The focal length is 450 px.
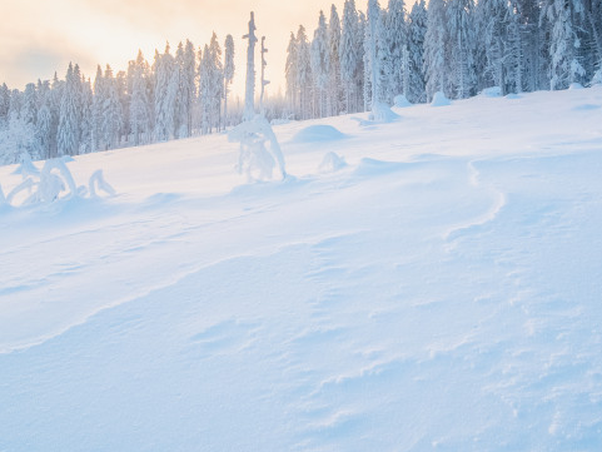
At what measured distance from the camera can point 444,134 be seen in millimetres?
9816

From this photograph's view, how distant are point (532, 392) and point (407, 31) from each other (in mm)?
43567

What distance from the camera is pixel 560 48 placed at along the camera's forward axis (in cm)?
2324

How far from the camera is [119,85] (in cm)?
6458

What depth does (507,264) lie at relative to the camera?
9.94ft

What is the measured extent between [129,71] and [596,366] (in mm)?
72304

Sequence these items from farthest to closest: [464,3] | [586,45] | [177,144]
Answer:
[464,3] → [586,45] → [177,144]

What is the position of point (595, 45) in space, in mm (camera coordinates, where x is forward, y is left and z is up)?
(24160, -16660, 10352)

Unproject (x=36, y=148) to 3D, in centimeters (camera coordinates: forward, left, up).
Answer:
(5305, 3153, 977)

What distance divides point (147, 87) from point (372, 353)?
226ft

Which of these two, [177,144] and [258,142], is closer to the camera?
[258,142]

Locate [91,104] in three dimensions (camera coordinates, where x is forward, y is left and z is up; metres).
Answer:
(60.74, 29.05, 17.38)

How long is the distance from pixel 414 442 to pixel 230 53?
2543 inches

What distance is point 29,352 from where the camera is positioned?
2746mm

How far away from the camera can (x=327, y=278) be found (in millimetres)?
3184

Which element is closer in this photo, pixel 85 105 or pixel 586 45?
pixel 586 45

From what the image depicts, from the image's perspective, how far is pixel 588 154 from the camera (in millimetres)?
5133

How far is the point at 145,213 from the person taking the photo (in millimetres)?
5752

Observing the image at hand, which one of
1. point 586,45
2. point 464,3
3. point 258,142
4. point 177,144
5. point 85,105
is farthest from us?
point 85,105

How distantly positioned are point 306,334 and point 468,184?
9.14 ft

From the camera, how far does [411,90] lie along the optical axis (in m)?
40.5

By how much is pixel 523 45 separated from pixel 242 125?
94.6ft

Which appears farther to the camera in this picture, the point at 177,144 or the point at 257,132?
the point at 177,144
